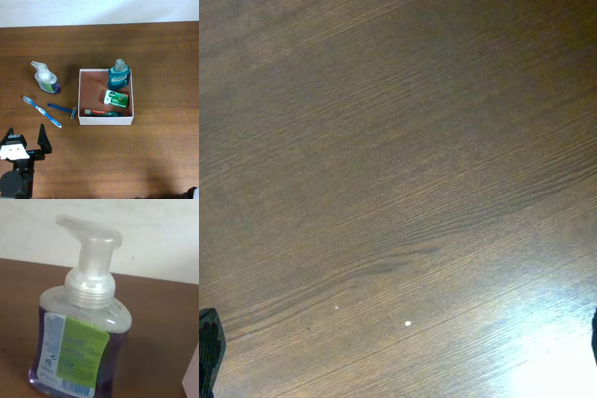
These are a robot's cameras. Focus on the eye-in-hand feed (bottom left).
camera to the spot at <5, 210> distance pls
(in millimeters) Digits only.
584
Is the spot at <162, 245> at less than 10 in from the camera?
no
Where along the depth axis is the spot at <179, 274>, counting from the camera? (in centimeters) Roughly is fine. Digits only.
66
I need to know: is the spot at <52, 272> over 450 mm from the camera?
yes
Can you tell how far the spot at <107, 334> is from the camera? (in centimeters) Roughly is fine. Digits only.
30
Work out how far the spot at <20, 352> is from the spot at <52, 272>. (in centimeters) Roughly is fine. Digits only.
23
